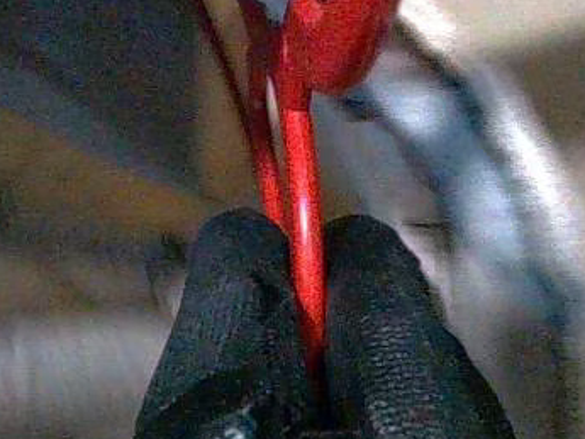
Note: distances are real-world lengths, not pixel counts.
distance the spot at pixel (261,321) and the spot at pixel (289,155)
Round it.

1 in

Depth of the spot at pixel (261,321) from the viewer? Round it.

3 in

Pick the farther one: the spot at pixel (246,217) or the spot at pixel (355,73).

the spot at pixel (246,217)

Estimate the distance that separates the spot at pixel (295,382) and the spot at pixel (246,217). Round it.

1 in

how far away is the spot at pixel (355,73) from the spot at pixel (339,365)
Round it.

1 in

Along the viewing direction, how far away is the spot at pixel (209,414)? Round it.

2 in

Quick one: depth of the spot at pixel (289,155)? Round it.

3 in

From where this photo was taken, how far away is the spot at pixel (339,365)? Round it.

3 in

